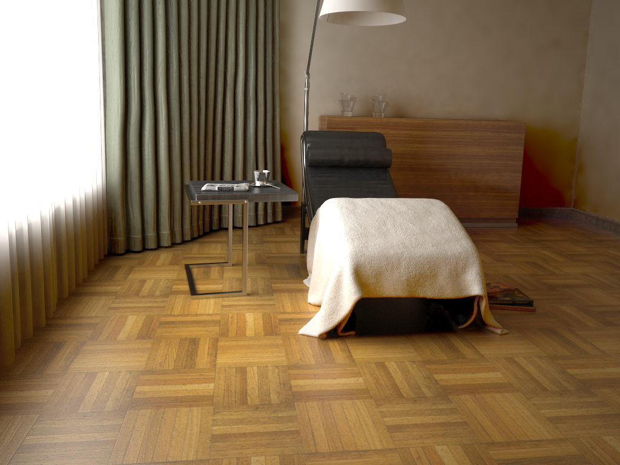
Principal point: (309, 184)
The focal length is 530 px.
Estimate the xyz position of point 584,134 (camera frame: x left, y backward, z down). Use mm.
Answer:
(-2520, -4907, -456)

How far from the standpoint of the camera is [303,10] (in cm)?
449

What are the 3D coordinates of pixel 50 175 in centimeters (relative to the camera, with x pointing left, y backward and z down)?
(110, -227, -4)

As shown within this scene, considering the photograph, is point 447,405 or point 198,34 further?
point 198,34

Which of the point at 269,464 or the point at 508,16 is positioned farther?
the point at 508,16

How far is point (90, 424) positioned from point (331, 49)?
142 inches

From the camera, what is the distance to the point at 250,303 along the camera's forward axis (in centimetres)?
260

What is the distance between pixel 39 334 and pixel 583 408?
205cm

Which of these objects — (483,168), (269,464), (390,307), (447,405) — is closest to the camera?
(269,464)

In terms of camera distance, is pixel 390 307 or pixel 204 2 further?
pixel 204 2

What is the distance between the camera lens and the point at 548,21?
189 inches

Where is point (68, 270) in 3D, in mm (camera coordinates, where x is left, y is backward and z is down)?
(1159, -2569, 413)

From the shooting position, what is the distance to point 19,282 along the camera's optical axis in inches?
79.0

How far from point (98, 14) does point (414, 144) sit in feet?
8.20

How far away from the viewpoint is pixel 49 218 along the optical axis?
2.27 meters

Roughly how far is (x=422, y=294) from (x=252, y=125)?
2.32 metres

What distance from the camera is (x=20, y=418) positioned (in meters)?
1.60

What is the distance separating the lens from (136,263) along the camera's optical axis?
3209 mm

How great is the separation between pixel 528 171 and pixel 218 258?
10.2 ft

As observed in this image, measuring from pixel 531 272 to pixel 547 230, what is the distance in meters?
1.39

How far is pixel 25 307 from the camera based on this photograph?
79.9 inches

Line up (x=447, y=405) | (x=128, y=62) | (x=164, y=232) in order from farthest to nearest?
(x=164, y=232) → (x=128, y=62) → (x=447, y=405)

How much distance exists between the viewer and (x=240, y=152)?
4.10 metres
